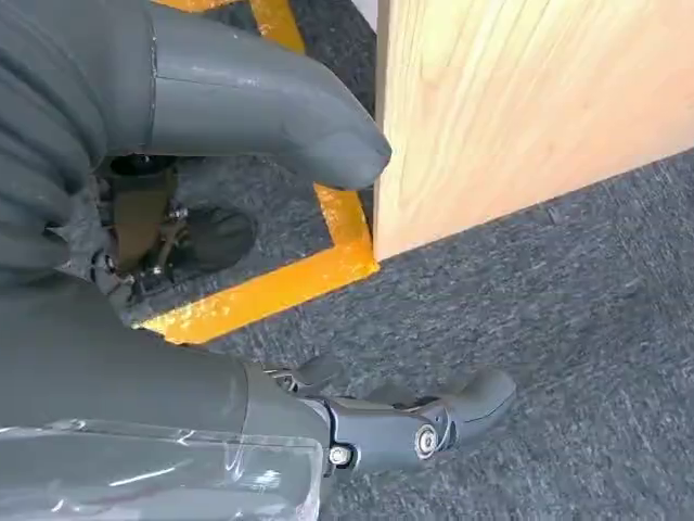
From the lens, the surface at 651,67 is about 35 centimetres away.
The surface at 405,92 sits 26 centimetres from the camera.
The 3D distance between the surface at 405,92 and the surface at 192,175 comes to 58 centimetres.
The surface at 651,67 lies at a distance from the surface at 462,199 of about 24 centimetres.
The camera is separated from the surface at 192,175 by 77 centimetres.
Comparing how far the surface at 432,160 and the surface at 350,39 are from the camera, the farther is the surface at 350,39.
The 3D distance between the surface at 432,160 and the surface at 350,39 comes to 53 centimetres.
